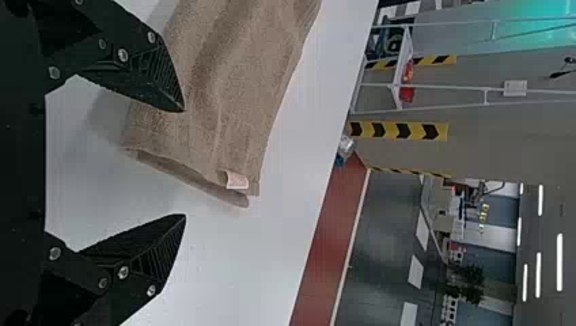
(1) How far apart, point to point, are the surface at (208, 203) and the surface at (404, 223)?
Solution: The estimated distance from the surface at (404, 223) to the surface at (208, 203) is 528.7cm.
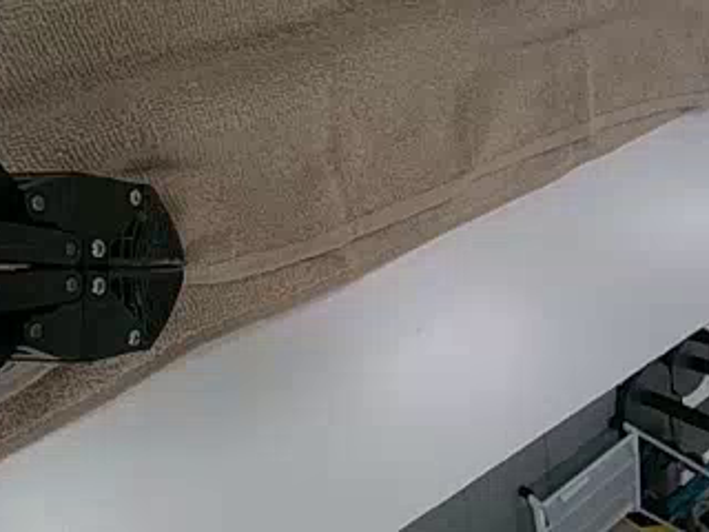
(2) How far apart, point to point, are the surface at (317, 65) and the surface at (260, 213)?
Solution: The estimated distance from the surface at (260, 213) to the surface at (317, 65) is 7.7cm.
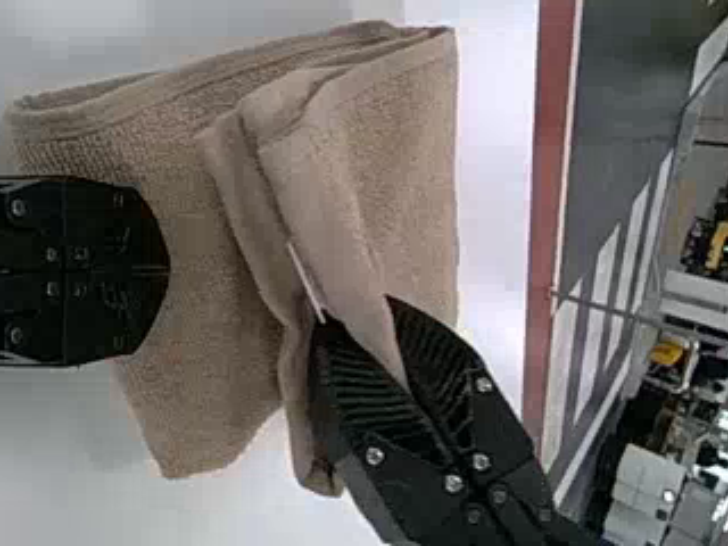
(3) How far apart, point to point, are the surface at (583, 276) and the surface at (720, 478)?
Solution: The estimated distance from the surface at (720, 478) to the surface at (583, 276) is 645.1cm.
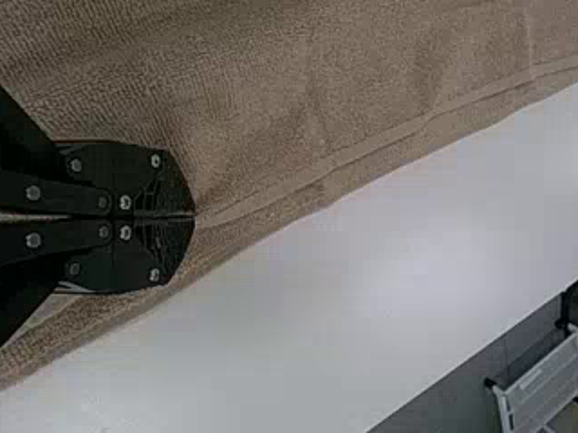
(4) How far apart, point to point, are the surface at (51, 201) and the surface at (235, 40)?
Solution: The estimated distance from the surface at (235, 40) to the surface at (51, 201) is 13.0cm.
